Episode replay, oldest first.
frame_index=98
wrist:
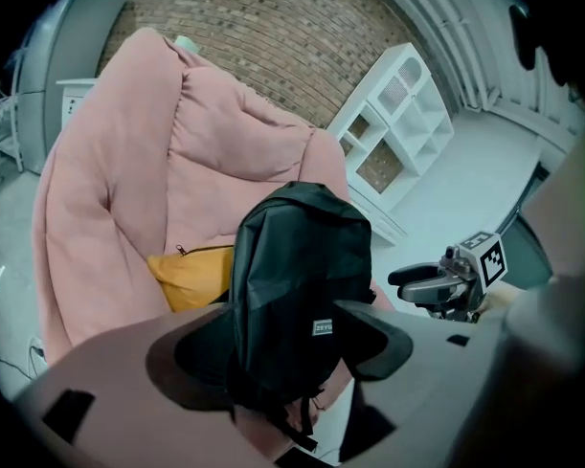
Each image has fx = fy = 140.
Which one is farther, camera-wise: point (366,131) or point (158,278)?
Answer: point (366,131)
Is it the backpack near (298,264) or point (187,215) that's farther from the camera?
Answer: point (187,215)
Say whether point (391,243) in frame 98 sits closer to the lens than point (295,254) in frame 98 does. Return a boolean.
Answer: false
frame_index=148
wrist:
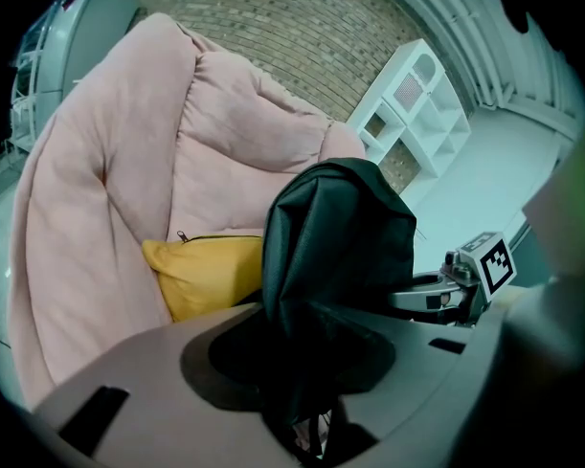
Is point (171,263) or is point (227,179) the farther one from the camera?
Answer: point (227,179)
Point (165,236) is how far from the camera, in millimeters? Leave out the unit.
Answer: 177
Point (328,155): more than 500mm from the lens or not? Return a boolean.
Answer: false
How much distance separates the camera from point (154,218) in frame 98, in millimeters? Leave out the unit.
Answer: 164
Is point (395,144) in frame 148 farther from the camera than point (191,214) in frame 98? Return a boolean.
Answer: true
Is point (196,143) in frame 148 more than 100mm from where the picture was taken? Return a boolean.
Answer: true
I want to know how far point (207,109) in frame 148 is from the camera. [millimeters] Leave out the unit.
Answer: 166
